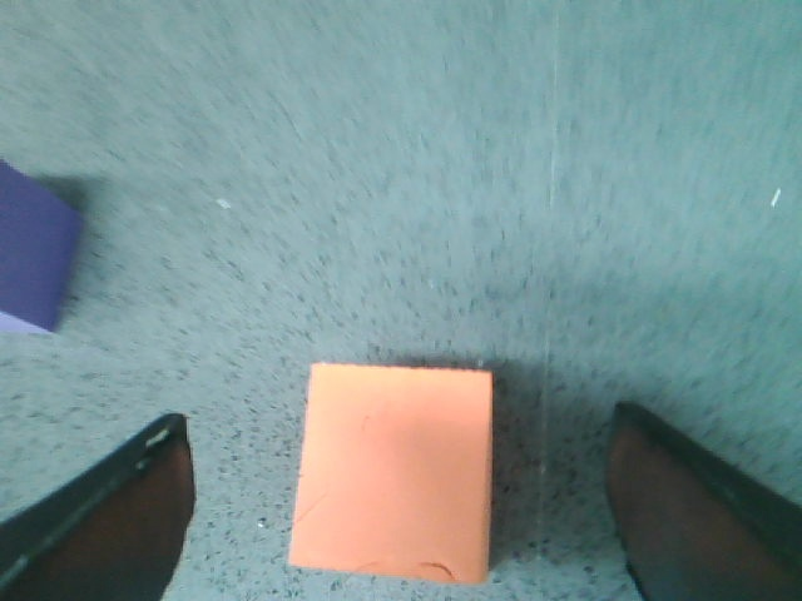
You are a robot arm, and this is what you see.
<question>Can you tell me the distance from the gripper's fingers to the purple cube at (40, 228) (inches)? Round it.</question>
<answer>Roughly 9 inches.</answer>
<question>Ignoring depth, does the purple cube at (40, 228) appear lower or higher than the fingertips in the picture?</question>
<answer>Higher.</answer>
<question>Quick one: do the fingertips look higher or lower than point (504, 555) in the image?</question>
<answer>Higher.</answer>
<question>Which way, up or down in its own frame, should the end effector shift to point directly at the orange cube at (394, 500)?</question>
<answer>Down.</answer>
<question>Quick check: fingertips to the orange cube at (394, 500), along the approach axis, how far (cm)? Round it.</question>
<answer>5 centimeters.</answer>
